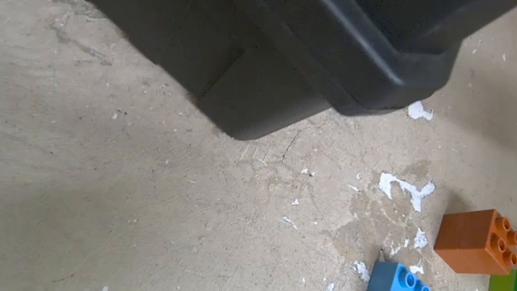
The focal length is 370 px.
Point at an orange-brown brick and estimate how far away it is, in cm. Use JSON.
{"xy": [478, 239], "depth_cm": 25.4}
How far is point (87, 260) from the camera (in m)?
0.161
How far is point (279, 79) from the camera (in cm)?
13.7
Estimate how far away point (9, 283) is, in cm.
14.7
